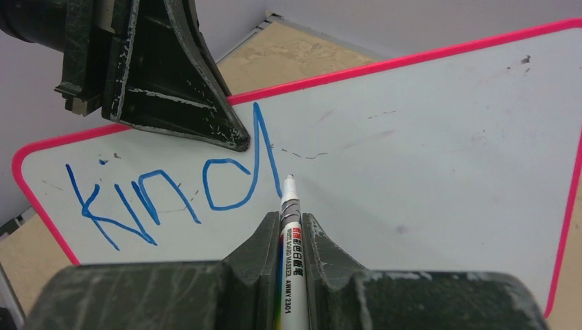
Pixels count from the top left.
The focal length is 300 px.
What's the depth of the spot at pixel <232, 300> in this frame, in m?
0.034 m

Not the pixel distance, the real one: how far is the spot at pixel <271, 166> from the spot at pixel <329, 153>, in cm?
4.4 cm

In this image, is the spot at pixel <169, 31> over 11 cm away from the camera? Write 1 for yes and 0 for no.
1

